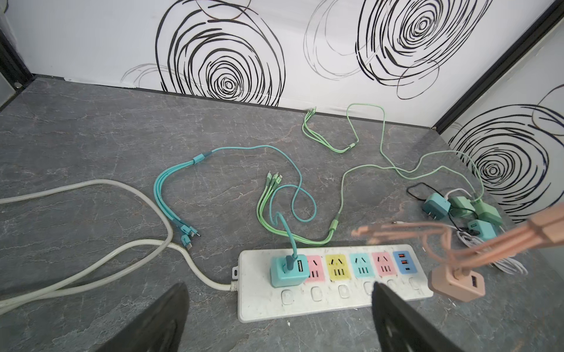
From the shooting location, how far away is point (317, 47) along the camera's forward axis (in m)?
0.498

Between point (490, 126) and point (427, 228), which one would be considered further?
point (490, 126)

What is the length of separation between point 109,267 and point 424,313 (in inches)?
18.44

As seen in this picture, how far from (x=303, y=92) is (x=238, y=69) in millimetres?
190

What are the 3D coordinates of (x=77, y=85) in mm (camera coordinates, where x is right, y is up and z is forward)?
(-437, 189, 425)

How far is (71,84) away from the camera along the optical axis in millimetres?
421

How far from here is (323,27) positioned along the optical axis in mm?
468

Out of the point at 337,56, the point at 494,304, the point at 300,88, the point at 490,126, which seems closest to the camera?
the point at 494,304

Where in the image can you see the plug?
(454, 281)

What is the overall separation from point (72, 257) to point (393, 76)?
77.9cm

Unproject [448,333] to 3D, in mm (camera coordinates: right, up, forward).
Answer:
(263, -227, 307)

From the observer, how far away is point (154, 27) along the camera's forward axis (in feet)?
1.396

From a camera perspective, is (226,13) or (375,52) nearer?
(226,13)

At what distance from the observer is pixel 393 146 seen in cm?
57.6

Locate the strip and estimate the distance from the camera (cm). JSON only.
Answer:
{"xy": [329, 300], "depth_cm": 26.6}

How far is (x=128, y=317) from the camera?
0.231 m

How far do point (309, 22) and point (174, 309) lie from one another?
21.78 inches

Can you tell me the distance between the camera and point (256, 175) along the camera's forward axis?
397mm

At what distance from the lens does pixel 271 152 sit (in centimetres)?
44.5
